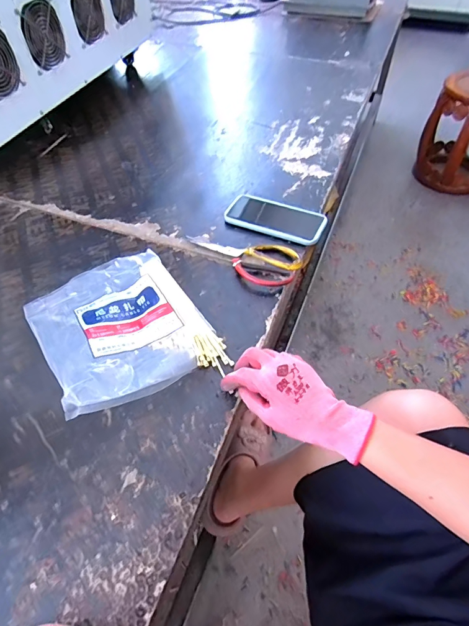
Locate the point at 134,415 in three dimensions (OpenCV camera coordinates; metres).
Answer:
(-0.117, 0.119, 0.434)

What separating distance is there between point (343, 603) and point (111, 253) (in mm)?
562

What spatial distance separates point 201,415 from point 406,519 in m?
0.254

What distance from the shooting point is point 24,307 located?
0.540 meters

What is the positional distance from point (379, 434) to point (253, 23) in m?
1.588

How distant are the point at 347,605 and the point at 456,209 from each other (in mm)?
1484

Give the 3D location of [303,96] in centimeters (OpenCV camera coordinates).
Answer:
(18.1, -57.1, 98.1)

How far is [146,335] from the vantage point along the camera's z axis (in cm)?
47.6

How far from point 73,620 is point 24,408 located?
0.227 metres

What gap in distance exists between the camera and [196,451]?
40.7cm

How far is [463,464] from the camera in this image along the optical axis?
0.338 m

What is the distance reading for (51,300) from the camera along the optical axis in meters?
0.540

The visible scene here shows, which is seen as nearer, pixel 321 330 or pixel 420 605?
pixel 420 605

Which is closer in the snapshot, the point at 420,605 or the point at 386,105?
the point at 420,605

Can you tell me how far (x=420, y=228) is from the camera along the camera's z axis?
1435mm

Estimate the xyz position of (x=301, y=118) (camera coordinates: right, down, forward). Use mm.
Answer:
(164, -474, 905)

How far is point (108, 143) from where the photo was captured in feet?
2.820

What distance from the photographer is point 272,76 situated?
1.072 metres

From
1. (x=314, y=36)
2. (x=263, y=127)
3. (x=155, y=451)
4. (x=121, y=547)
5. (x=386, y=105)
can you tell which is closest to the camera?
(x=121, y=547)

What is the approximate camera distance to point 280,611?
75.8cm

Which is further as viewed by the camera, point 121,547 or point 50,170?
point 50,170

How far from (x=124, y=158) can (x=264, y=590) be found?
96.7cm

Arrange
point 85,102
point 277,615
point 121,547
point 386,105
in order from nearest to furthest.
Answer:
point 121,547 → point 277,615 → point 85,102 → point 386,105
